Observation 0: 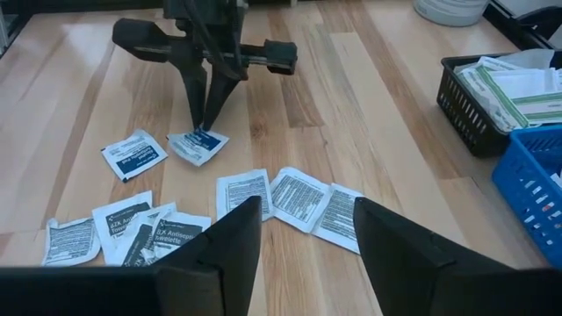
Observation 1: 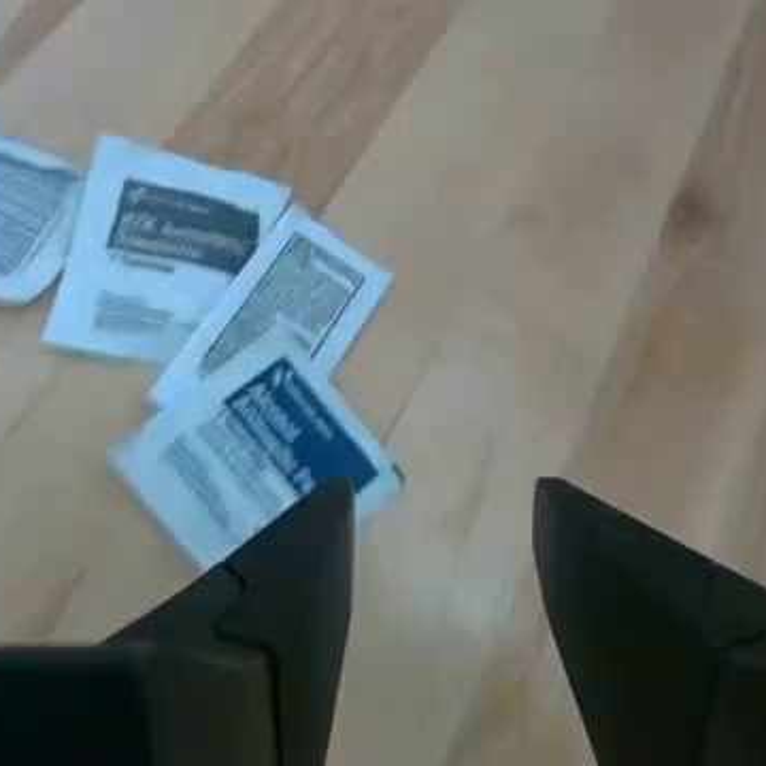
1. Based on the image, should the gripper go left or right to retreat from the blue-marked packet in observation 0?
Right.
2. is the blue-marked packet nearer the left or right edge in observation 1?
Left.
